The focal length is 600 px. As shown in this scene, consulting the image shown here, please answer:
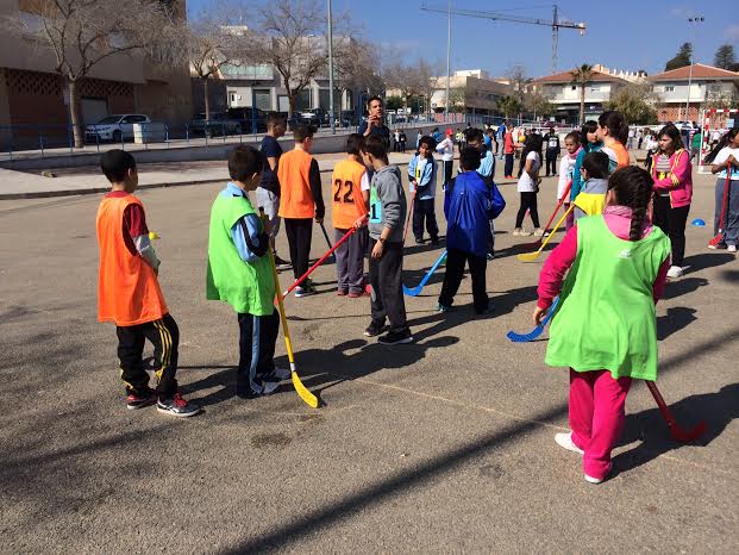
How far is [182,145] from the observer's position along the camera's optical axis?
94.6 feet

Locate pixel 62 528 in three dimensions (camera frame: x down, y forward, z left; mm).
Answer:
(1172, 2785, 1436)

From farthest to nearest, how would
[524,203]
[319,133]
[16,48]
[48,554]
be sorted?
[319,133] → [16,48] → [524,203] → [48,554]

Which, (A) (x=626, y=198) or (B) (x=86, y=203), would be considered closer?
(A) (x=626, y=198)

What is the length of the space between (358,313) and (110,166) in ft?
9.59

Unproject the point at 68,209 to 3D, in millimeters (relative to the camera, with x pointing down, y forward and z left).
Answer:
(-1608, 13992, 7074)

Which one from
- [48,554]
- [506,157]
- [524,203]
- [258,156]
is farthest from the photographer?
[506,157]

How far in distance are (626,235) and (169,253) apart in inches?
281

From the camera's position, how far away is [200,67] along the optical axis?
128 ft

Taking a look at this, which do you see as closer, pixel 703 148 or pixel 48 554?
pixel 48 554

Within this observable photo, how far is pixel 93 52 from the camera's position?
32.5 meters

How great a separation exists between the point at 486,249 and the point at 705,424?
8.22 ft

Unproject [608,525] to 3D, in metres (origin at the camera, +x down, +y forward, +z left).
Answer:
(1.15, 2.77, -1.11)

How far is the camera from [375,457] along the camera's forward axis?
336cm

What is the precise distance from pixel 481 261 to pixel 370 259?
1.25 meters

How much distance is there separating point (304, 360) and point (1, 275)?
494 centimetres

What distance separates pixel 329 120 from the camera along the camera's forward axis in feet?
152

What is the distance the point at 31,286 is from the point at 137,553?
5.35 meters

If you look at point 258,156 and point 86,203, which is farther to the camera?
point 86,203

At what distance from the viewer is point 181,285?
695 centimetres

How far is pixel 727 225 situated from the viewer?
28.1 feet

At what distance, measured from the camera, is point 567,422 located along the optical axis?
147 inches

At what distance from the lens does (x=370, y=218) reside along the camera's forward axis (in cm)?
511
